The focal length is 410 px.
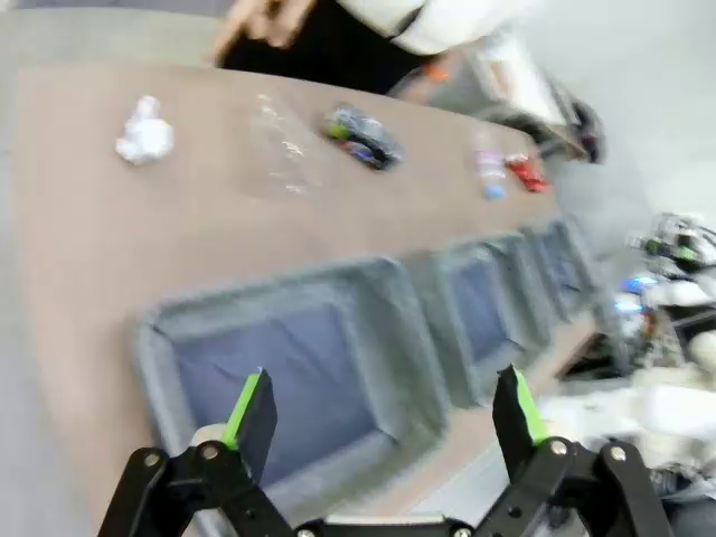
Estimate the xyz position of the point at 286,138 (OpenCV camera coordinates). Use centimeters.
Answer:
(-9.7, -17.7, 50.2)

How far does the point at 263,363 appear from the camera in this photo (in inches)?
15.57

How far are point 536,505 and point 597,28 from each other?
10.570ft

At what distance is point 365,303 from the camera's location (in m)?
0.48

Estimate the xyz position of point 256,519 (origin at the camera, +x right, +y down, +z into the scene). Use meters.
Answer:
(-0.022, 0.051, 0.072)

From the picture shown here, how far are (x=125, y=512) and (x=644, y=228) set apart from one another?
3.96 m

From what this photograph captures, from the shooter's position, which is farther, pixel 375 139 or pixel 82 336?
pixel 375 139

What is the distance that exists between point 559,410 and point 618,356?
1.20 meters

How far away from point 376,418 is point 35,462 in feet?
1.22

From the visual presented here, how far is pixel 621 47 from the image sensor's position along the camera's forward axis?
7.861 ft

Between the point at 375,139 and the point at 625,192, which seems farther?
the point at 625,192

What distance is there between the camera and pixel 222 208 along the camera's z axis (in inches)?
16.51

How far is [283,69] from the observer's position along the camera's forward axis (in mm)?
659

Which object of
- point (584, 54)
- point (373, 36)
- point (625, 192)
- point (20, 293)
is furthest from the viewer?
point (625, 192)

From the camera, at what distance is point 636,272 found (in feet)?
6.61

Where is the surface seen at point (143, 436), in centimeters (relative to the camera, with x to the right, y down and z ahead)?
(-19.3, 14.4, 30.5)

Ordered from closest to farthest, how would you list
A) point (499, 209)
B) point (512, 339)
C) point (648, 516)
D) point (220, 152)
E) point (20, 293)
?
point (648, 516), point (20, 293), point (220, 152), point (512, 339), point (499, 209)

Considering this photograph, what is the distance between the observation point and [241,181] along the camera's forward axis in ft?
1.46

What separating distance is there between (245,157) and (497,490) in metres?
0.83

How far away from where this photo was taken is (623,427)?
0.77 m

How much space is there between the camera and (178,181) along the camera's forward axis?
39.3cm

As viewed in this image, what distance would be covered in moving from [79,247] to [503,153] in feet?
2.98

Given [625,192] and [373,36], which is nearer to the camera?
[373,36]
